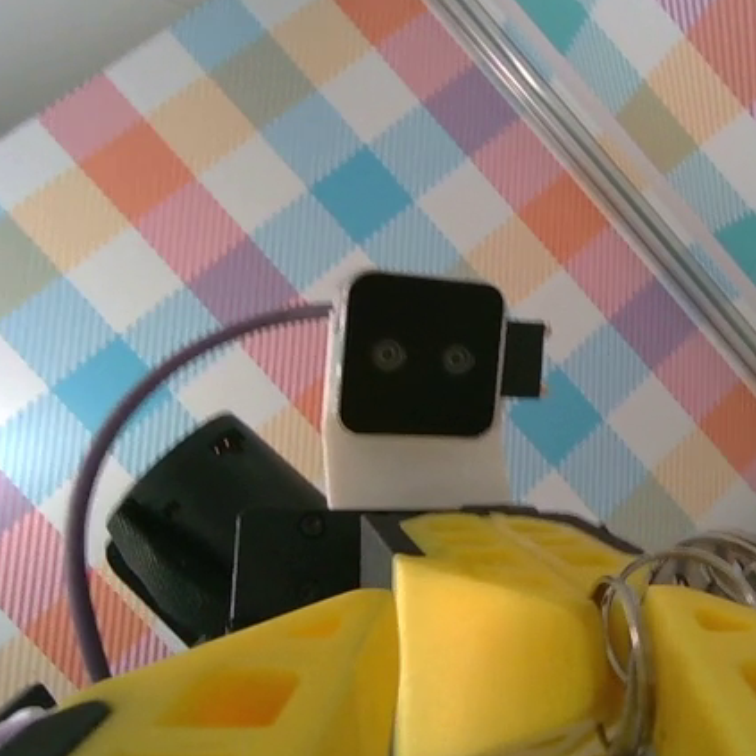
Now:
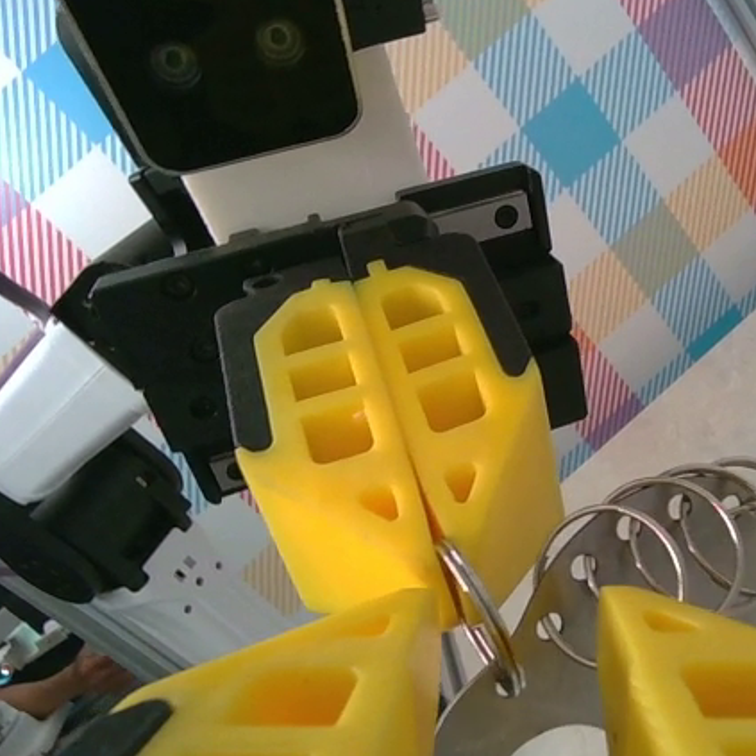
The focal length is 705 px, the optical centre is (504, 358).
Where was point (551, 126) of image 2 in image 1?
[536, 411]
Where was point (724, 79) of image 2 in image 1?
[695, 358]
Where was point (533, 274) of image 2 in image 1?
moved
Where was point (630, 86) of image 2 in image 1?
[607, 370]
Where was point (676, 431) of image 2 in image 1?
hidden
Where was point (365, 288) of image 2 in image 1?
moved
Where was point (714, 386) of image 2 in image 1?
hidden
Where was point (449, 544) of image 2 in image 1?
moved
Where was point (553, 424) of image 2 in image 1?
moved
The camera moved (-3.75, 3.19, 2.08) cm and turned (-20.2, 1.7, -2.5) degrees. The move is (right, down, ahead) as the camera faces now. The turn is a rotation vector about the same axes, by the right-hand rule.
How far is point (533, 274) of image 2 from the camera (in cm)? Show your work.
In image 1: it moved, so can't triangulate
Estimated depth ≈ 17.4 cm
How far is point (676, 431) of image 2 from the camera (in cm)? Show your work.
In image 1: hidden, so can't triangulate
Estimated depth ≈ 76.7 cm
